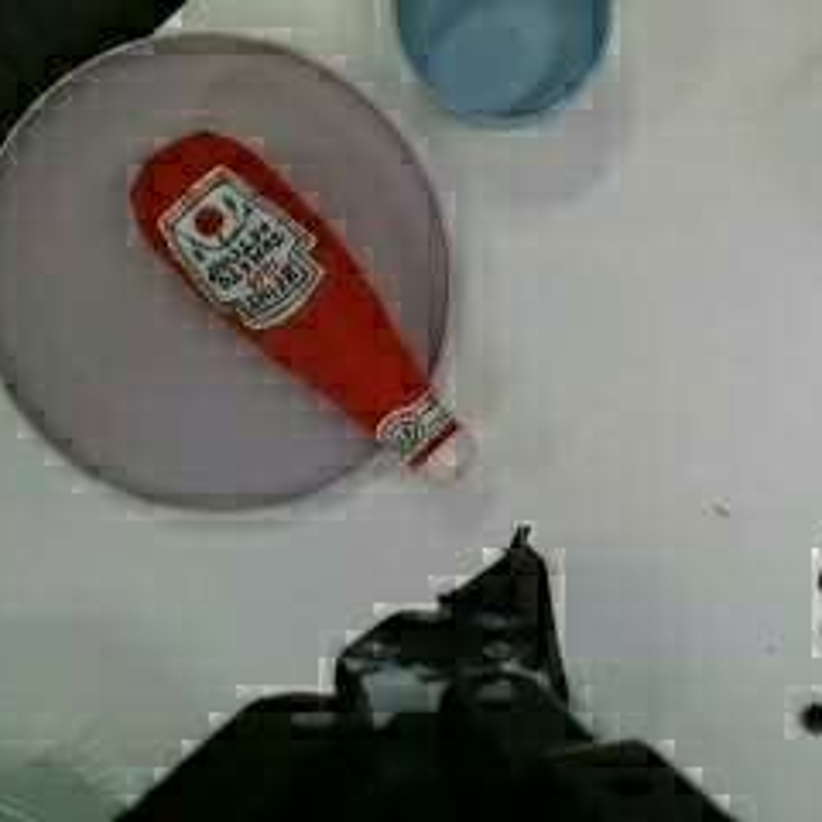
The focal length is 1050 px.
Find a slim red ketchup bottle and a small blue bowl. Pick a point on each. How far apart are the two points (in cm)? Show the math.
Slim red ketchup bottle: at (292, 309), depth ≈ 50.9 cm
Small blue bowl: at (501, 53), depth ≈ 54.6 cm
Difference in the image plane ≈ 16.9 cm
Depth difference = 54.6 - 50.9 = 3.7 cm
Total distance = √(difference in the image plane² + depth difference²) = √(16.9² + 3.7²) = 17.3 cm
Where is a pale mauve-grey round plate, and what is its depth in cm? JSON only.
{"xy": [66, 361], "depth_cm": 52.4}
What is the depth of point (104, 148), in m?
0.505
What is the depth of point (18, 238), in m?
0.503
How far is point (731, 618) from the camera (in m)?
0.563
